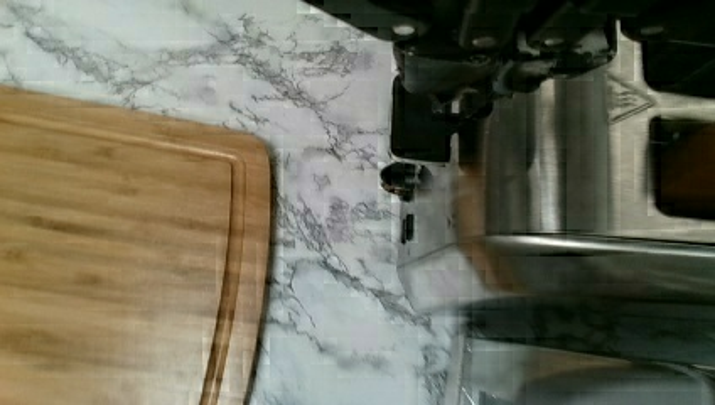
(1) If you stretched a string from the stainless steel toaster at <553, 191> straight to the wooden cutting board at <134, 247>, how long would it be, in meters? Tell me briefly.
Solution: Approximately 0.26 metres.
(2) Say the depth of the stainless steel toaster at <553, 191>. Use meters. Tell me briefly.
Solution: Around 0.20 metres.
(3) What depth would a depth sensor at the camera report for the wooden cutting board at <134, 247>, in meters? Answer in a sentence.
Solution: The wooden cutting board at <134, 247> sits about 0.33 metres away.
